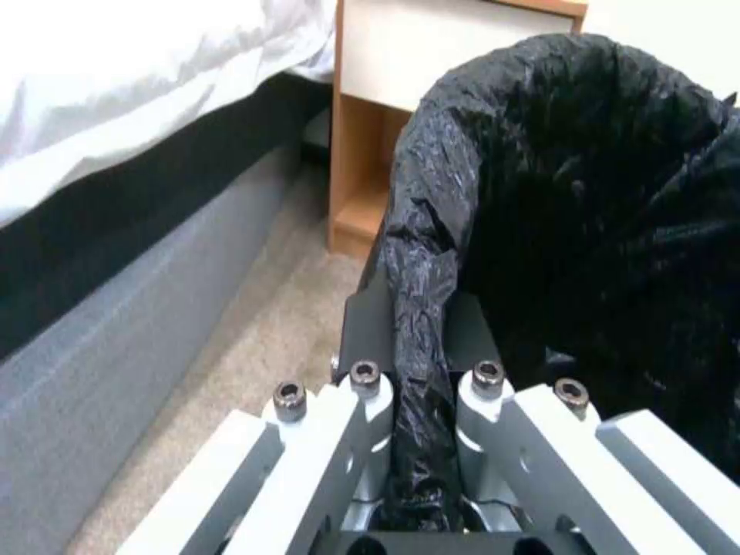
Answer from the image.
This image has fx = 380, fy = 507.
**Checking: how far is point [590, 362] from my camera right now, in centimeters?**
21.3 centimeters

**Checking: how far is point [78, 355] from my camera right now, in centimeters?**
41.1 centimeters

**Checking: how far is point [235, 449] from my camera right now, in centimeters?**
7.8 centimeters

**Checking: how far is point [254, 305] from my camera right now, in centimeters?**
74.1 centimeters

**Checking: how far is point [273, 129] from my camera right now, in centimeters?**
71.4 centimeters

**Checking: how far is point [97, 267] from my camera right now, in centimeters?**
42.5 centimeters

